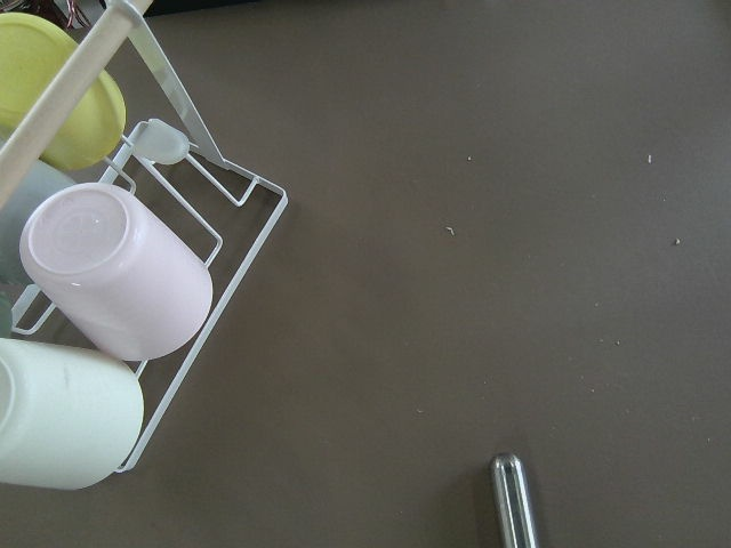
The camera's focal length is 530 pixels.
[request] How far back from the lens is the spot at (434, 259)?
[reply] 40.7 cm.
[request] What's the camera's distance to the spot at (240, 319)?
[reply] 39.3 cm.
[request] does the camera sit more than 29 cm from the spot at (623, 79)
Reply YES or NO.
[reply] YES.
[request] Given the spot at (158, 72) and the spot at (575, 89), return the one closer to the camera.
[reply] The spot at (158, 72).
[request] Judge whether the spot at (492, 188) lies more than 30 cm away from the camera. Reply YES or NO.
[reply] YES.
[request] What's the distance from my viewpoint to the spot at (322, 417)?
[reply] 37.7 cm.
